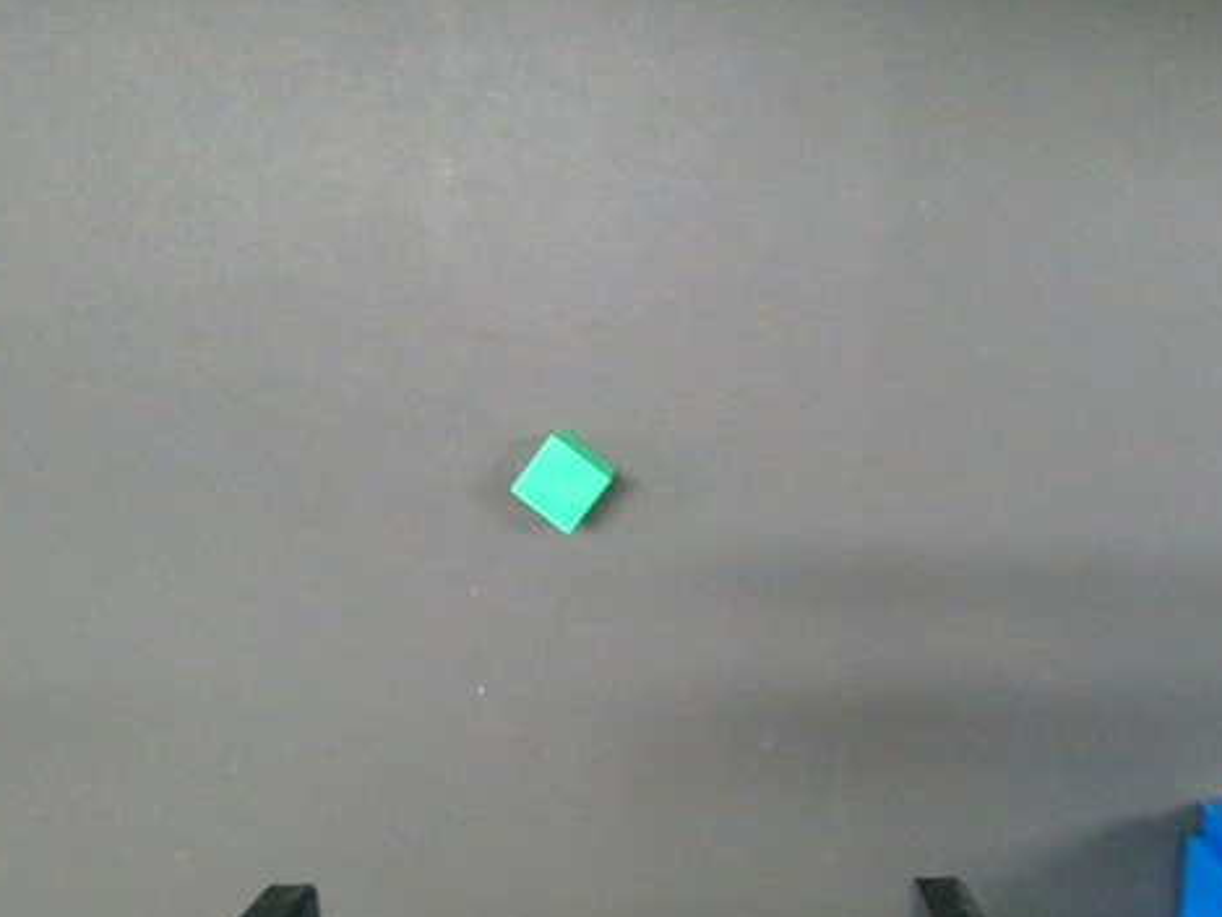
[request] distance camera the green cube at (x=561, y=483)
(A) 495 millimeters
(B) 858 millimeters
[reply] (A) 495 millimeters
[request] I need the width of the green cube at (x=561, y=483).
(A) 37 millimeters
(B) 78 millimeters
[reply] (A) 37 millimeters
